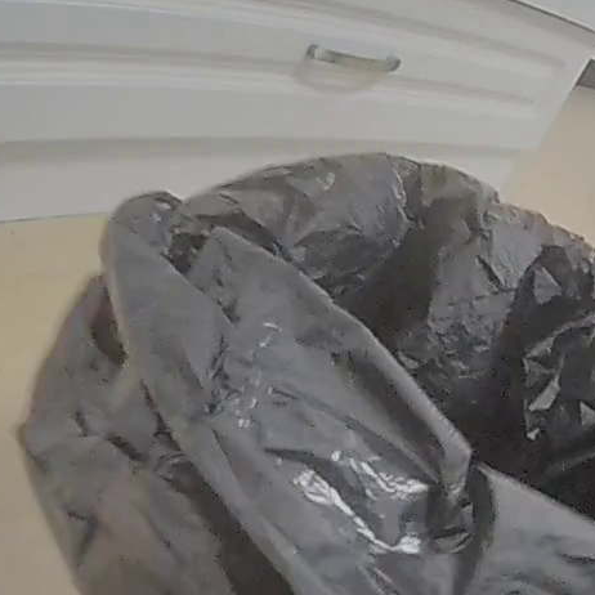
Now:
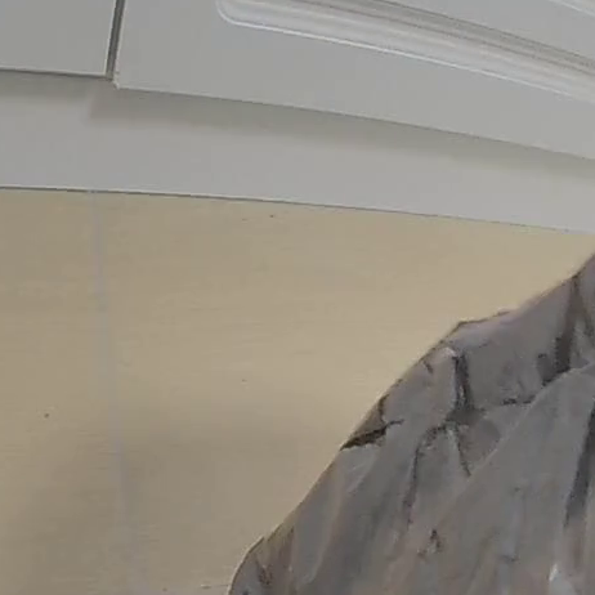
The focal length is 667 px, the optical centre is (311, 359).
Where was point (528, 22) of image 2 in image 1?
[198, 39]
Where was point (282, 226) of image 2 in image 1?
[22, 240]
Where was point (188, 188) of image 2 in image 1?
out of view
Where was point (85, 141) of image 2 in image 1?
out of view
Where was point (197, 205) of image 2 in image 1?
out of view
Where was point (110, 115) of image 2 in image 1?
out of view
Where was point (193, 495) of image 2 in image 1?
out of view
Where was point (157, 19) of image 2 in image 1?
out of view
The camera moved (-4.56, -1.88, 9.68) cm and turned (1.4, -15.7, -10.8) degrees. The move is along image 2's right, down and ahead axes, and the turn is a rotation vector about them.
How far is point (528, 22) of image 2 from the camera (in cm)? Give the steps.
Same point in image 1: (198, 39)
Lens distortion: too large to triangulate
Depth by eye ≈ 37.9 cm
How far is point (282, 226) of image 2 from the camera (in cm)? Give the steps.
Same point in image 1: (22, 240)
Lens distortion: too large to triangulate
Depth by eye ≈ 44.2 cm
